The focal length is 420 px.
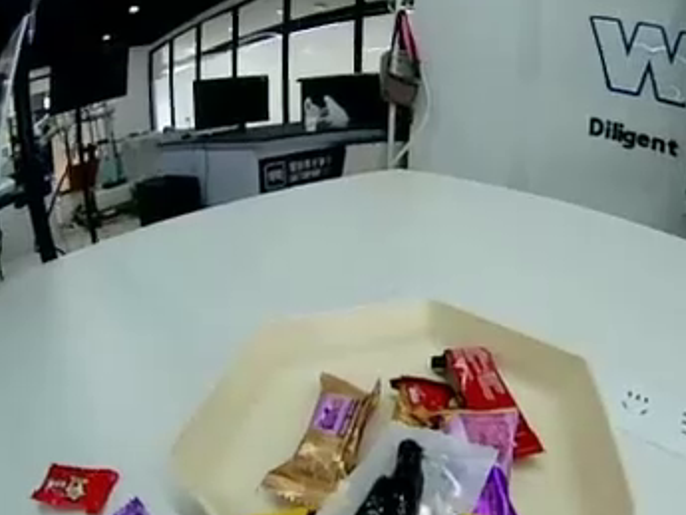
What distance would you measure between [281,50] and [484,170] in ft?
8.83

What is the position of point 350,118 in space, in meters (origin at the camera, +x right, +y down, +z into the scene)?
(0.036, -0.845, 2.429)

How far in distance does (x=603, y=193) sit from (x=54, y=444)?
249.6cm

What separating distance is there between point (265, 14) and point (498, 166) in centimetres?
317.6

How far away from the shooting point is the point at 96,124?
3884 millimetres

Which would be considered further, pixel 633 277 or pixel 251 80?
pixel 251 80

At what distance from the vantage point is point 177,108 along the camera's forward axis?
527.1 cm

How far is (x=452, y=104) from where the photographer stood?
2.25m

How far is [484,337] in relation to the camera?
0.24 metres

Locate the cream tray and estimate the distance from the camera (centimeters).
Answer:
[593,422], 16.4 centimeters

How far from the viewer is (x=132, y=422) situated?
0.21 m

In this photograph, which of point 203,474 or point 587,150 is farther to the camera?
point 587,150

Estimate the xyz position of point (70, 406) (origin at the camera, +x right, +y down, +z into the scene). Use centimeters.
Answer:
(-18.5, 8.9, 22.2)

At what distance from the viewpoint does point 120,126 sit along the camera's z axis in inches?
195.12

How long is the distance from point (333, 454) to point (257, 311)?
0.639 feet

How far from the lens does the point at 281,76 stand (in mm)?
3933

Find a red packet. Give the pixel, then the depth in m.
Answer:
(76, 486), 0.154 m

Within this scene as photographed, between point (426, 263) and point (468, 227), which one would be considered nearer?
point (426, 263)

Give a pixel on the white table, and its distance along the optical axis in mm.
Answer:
[116,323], 326 mm

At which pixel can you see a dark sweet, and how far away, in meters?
[394,512], 0.124 meters

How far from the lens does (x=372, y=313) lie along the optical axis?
0.27 metres
